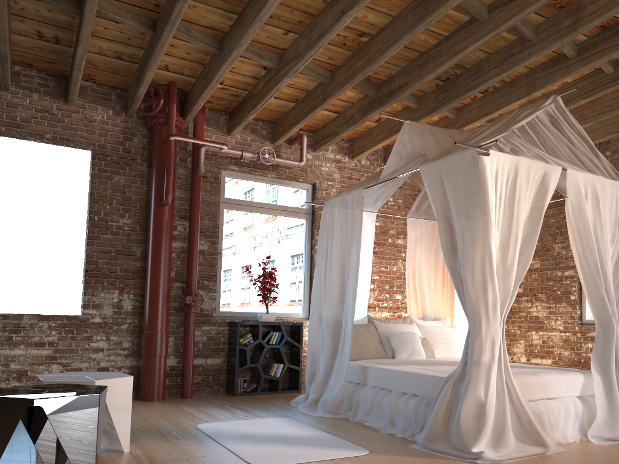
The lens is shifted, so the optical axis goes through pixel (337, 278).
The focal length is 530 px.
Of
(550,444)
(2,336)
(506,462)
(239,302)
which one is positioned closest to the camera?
(506,462)

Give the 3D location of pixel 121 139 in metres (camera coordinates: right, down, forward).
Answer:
(-2.36, -1.52, 5.85)

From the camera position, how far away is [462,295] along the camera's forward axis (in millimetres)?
3856

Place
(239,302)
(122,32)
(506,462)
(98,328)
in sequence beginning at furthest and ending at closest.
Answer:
(239,302) → (98,328) → (122,32) → (506,462)

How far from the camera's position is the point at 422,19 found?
14.0 feet

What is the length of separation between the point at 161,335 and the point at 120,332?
476mm

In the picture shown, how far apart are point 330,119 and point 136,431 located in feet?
14.3

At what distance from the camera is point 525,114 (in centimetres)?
417

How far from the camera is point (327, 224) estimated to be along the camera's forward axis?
17.6ft

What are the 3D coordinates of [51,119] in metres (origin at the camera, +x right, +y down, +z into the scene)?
(-2.95, -1.64, 5.51)

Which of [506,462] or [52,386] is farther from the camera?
[506,462]

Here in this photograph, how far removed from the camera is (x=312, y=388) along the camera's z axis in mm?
5162

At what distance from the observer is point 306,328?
686 centimetres

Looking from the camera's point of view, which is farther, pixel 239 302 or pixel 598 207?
pixel 239 302

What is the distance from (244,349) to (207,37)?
327 centimetres

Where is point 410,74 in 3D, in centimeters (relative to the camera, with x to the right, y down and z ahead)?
(74, -203, 532)

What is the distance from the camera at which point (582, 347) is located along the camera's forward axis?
22.3 ft

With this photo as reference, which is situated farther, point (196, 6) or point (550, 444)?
point (196, 6)

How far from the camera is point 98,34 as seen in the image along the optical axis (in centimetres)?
484

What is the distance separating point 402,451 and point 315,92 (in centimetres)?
394

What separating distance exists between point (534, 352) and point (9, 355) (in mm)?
6363

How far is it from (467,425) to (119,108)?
4.92 m

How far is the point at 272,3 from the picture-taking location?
399 centimetres
